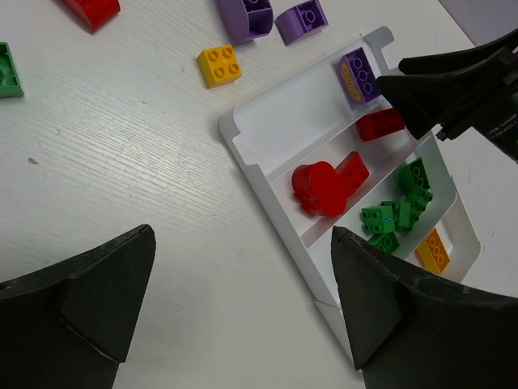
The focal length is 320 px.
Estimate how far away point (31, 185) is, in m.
0.244
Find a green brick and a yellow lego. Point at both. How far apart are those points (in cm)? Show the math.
Green brick: at (378, 218), depth ~ 38.8 cm
Yellow lego: at (218, 64), depth ~ 30.3 cm
Offset in the image plane ~ 24.1 cm
Depth offset = 38.8 - 30.3 = 8.5 cm
Total distance = sqrt(offset in the image plane**2 + depth offset**2) = sqrt(24.1**2 + 8.5**2) = 25.6 cm
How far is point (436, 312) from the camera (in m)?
0.063
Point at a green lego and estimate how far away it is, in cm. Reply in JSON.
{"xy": [13, 83], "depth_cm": 23.0}
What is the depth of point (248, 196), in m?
0.336
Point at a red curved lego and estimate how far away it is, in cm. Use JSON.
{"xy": [99, 14], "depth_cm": 25.6}
